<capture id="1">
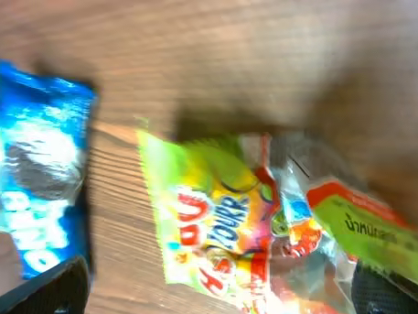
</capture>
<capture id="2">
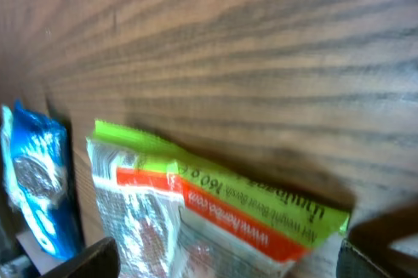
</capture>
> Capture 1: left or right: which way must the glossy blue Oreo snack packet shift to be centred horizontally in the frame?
right
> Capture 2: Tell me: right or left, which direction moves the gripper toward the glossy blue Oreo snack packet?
left
